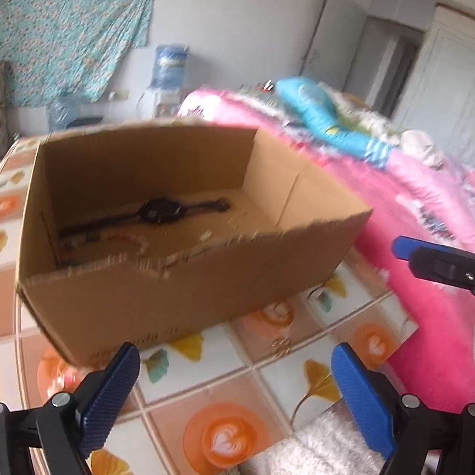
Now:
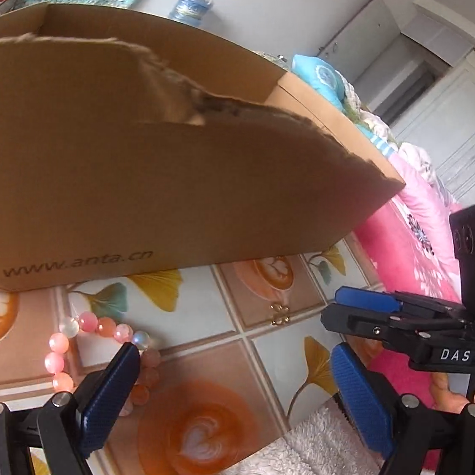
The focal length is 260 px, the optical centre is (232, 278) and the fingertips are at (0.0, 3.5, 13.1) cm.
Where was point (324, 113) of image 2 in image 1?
[296, 167]
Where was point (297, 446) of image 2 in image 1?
[308, 444]
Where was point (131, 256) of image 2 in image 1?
[165, 332]
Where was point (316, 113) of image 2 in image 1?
[288, 171]
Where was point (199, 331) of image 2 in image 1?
[219, 370]
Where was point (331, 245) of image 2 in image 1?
[329, 275]
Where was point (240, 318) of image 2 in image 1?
[249, 356]
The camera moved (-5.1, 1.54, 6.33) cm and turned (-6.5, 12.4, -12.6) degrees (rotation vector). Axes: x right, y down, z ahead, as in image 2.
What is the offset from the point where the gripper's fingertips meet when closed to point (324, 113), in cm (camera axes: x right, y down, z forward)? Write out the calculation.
Match in image 1: (296, 167)
Lens distortion: too large to triangulate
Estimated depth ≈ 22.7 cm
Right of the camera ≈ 10.0 cm
Down from the camera ≈ -17.8 cm
From the fingertips = (right, down, depth) - fingertips = (10.0, -17.8, 22.7) - (0.0, 3.5, 13.1) = (10.0, -21.3, 9.6) cm
Between the fingers? no
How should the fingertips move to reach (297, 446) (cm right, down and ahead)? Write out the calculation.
Match in image 1: (308, 444)
Lens distortion: noticeable, but triangulation still works here
With the camera's turn undone = (308, 444) rotated by (6.5, -12.4, 12.6) degrees = (216, 407)
Parallax in x = 216 - 297 = -81 px
Pixels from centre = 216 - 232 = -16 px
Depth = (focal length · move right - pixels from centre · move ahead) / parallax = (260 · (-5.1) - (-16) · 6.33) / (-81) = (-1326 - (-101.28)) / (-81) = -1224.72 / (-81) = 15.1 cm
Right of the camera ≈ 4.6 cm
Down from the camera ≈ 11.8 cm
From the fingertips = (right, down, depth) - fingertips = (4.6, 11.8, 15.1) - (0.0, 3.5, 13.1) = (4.6, 8.3, 2.0) cm
Between the fingers? no
